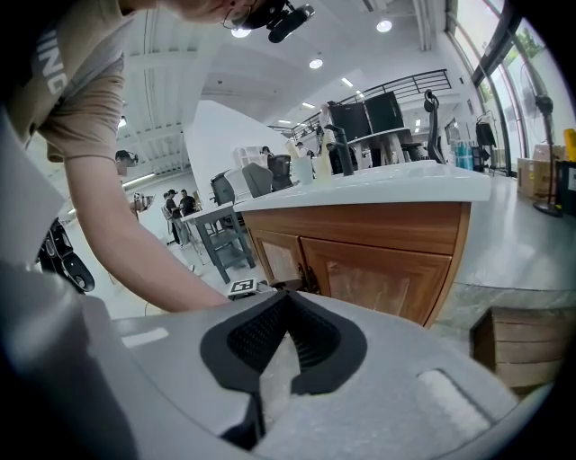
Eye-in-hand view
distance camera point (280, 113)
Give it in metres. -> around 6.089 m
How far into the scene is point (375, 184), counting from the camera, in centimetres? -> around 14.4 cm
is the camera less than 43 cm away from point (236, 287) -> yep
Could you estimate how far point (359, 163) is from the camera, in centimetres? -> around 107.7 cm
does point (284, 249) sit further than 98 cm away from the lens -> nope
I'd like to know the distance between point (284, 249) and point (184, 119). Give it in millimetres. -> around 3382 mm
